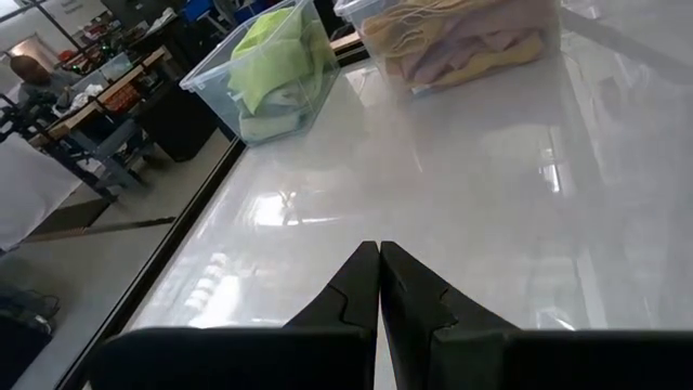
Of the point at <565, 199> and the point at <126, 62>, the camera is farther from the point at <126, 62>.
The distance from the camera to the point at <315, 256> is three hundred sixty-three millimetres.
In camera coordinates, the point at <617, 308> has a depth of two hundred nine millimetres.
